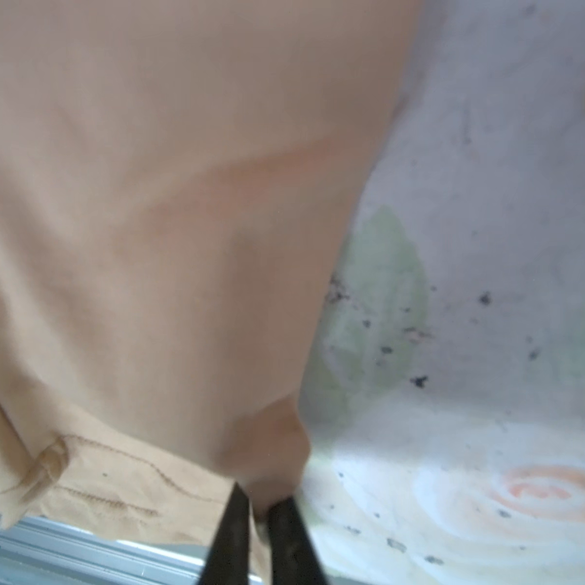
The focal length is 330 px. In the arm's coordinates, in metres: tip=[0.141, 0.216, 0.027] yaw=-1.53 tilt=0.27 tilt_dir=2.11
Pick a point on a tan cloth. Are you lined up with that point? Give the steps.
Tan cloth: pixel (71, 228)
Spot straight below the gripper: (266, 450)
Error right in the picture ≈ -0.041 m
Error up in the picture ≈ 0.070 m
Picture right, in the arm's axes = (cos(yaw), sin(yaw)) = (cos(-1.53), sin(-1.53)) = (0.041, -0.999)
Picture up, in the arm's axes = (-sin(yaw), cos(yaw)) = (0.999, 0.041)
Move = error right × picture right + error up × picture up = -0.041 × (0.041, -0.999) + 0.070 × (0.999, 0.041) = (0.068, 0.044) m
New position = tip + move = (0.141, 0.216) + (0.068, 0.044) = (0.209, 0.260) m
Length of the move = √(0.068² + 0.044²) = 0.081 m
Lined up (within 0.02 m)? 0.081 ≥ 0.02, so no
